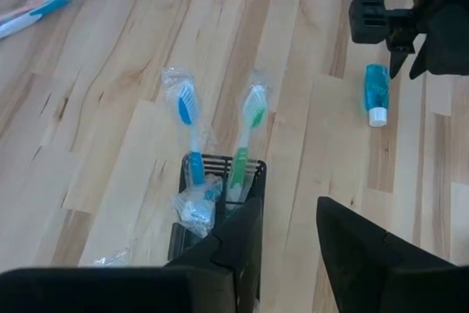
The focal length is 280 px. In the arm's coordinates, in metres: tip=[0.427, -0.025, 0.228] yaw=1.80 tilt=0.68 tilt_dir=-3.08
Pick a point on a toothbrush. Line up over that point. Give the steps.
Toothbrush: at (26, 20)
Where the gripper would land: (248, 237)
Offset right in the image ≈ -0.289 m
Offset up in the image ≈ 0.262 m
Image right, in the arm's axes = (cos(yaw), sin(yaw)) = (cos(1.80), sin(1.80)) = (-0.227, 0.974)
Image up, in the arm's axes = (-sin(yaw), cos(yaw)) = (-0.974, -0.227)
Move = offset right * image right + offset up * image up = -0.289 * (-0.227, 0.974) + 0.262 * (-0.974, -0.227) = (-0.190, -0.341) m
Target = tip + move = (0.427, -0.025) + (-0.190, -0.341) = (0.237, -0.366) m
Length of the move = sqrt((-0.190)^2 + (-0.341)^2) = 0.390 m
Lined up to begin with (within 0.02 m)? 0.390 >= 0.02, so no
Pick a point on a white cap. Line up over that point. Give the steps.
White cap: at (378, 112)
Where the gripper would land: (248, 237)
Offset right in the image ≈ 0.173 m
Offset up in the image ≈ 0.166 m
Image right, in the arm's axes = (cos(yaw), sin(yaw)) = (cos(1.80), sin(1.80)) = (-0.227, 0.974)
Image up, in the arm's axes = (-sin(yaw), cos(yaw)) = (-0.974, -0.227)
Move = offset right * image right + offset up * image up = 0.173 * (-0.227, 0.974) + 0.166 * (-0.974, -0.227) = (-0.201, 0.131) m
Target = tip + move = (0.427, -0.025) + (-0.201, 0.131) = (0.226, 0.106) m
Length of the move = sqrt((-0.201)^2 + 0.131^2) = 0.240 m
Lined up to begin with (within 0.02 m)? 0.240 >= 0.02, so no
